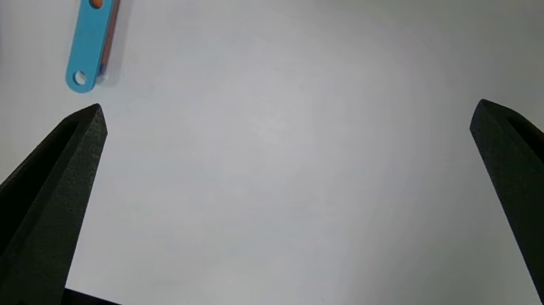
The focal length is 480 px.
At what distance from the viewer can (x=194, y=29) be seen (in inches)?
11.61

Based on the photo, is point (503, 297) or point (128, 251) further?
point (128, 251)

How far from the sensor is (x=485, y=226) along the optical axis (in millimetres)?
304

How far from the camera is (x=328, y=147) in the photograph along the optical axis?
304 mm

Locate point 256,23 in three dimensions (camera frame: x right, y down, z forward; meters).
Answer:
(-0.010, -0.079, 0.288)

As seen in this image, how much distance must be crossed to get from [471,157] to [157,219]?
0.694ft

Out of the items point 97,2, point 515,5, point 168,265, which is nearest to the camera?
point 515,5

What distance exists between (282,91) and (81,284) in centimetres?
22.2

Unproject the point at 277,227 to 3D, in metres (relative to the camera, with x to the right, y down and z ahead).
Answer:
(0.003, 0.051, 0.327)

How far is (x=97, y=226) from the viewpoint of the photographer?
35.0 cm

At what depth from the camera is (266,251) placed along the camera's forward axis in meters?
0.334

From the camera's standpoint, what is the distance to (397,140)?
0.297m

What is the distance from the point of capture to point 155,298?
0.361 meters

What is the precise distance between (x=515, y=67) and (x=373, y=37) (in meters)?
0.081

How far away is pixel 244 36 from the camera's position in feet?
0.956

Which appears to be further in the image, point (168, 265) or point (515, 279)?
point (168, 265)

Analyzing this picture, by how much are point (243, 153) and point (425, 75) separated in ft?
0.400

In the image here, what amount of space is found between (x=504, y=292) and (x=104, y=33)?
0.304 meters

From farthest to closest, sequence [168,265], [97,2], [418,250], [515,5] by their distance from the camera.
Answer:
1. [168,265]
2. [418,250]
3. [97,2]
4. [515,5]

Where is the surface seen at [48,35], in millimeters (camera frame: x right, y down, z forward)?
(-150, -79, 311)

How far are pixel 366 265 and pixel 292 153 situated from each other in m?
0.092

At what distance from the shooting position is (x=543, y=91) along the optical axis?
0.905 ft

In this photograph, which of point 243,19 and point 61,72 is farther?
point 61,72
